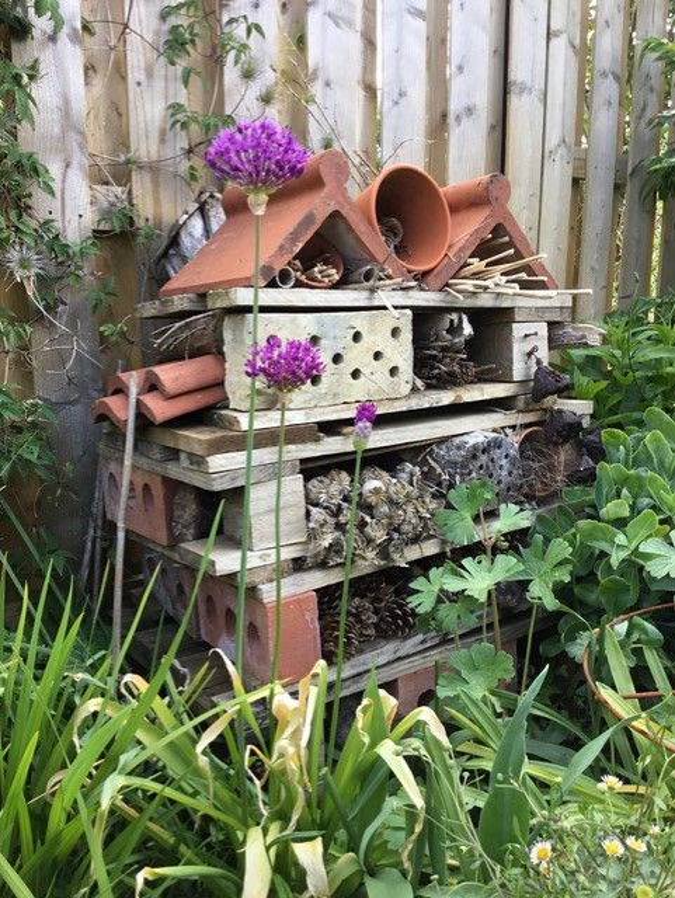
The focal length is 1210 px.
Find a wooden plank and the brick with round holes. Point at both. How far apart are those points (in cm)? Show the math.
Wooden plank: pixel (378, 438), depth ≈ 143.5 cm
Brick with round holes: pixel (341, 350), depth ≈ 141.3 cm
Difference across the image ≈ 11.2 cm
Depth difference = 143.5 − 141.3 = 2.2 cm
Straight-line distance = √(difference across the image² + depth difference²) = √(11.2² + 2.2²) = 11.4 cm
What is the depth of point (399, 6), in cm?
185.7
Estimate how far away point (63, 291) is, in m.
1.621
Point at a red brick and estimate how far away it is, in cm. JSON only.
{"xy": [261, 630], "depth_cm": 134.0}
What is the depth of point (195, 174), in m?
1.691
